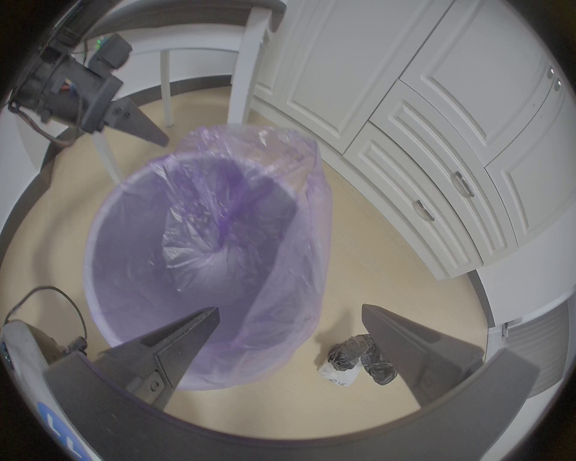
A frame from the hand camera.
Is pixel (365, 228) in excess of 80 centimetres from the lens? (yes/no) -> No
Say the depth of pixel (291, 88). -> 53.0 centimetres
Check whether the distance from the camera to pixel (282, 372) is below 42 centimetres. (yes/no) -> Yes
